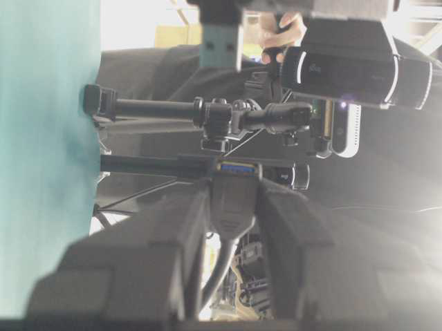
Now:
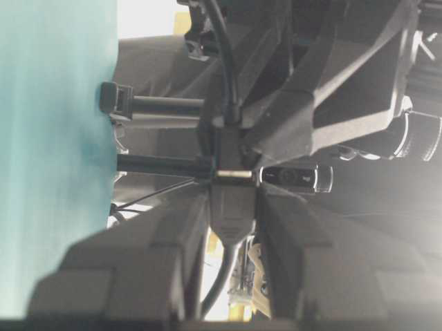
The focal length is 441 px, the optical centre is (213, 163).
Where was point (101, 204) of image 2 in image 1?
[85, 204]
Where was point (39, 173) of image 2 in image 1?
[23, 171]
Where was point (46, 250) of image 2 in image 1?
[30, 248]
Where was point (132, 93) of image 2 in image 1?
[115, 96]
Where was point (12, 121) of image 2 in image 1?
out of view
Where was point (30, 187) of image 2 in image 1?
[14, 185]
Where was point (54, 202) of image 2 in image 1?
[38, 200]
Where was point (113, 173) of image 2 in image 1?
[96, 173]
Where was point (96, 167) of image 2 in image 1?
[80, 168]
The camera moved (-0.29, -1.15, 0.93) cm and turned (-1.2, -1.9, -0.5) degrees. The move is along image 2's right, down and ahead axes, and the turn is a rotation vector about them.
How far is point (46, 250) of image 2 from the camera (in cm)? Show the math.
Match in image 1: (30, 248)
Lens distortion: small
Corrected for the turn = (30, 248) rotated by (1.2, 1.9, 0.5) degrees = (47, 236)
Parallax in y = 236 − 250 = -14 px
Pixels from centre = 236 − 163 = 73 px
Depth = (focal length × move down − pixels from centre × move ahead) / parallax = (441 × (-1.15) − 73 × 0.93) / (-14) = (-507.15 − 67.89) / (-14) = -575.04 / (-14) = 41.1 cm
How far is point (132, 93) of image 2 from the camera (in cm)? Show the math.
Match in image 1: (115, 96)
Lens distortion: small
Corrected for the turn = (115, 96) rotated by (1.2, 1.9, 0.5) degrees = (131, 86)
Parallax in y = 86 − 93 = -7 px, too small to triangulate
Estimated depth ≈ 56.2 cm
